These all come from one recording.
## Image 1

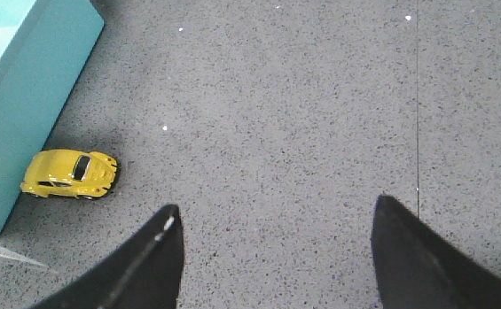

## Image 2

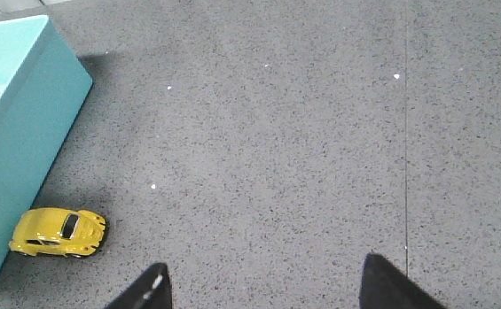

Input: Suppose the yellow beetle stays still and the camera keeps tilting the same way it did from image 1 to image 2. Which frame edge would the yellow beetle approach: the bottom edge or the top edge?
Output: the bottom edge
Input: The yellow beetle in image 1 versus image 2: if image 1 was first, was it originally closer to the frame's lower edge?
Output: no
